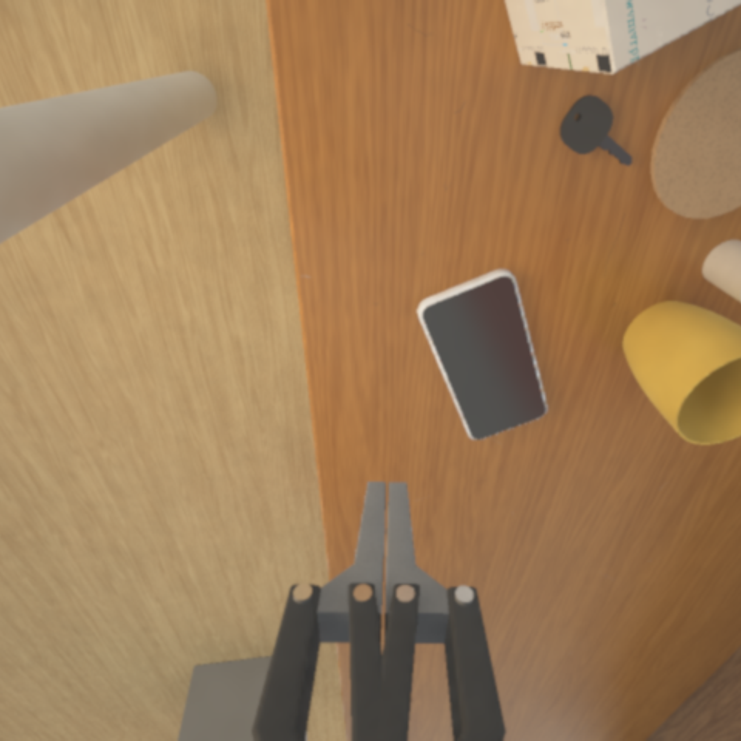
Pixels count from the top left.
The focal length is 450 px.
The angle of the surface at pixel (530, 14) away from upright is 0°.
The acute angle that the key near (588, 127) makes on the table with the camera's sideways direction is 30°.
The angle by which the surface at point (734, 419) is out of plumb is 1°.
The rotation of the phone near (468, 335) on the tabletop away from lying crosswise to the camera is 67°.
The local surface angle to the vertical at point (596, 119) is 90°.
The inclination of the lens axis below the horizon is 54°.
